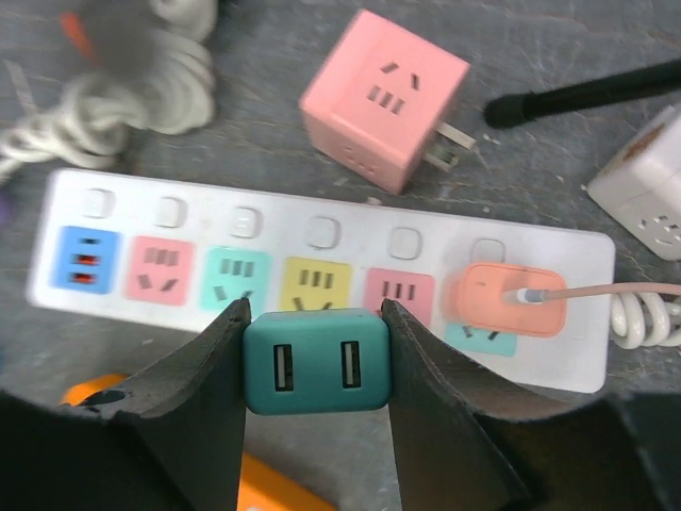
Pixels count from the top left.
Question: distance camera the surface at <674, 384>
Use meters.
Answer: about 0.248 meters

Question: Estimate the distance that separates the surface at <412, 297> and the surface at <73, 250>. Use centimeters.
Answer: about 18.2 centimeters

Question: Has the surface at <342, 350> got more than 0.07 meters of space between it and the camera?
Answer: yes

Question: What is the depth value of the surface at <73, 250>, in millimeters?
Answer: about 242 millimeters

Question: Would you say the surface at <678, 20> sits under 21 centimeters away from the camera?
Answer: no

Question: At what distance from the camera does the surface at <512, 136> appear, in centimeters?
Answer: about 26.8 centimeters

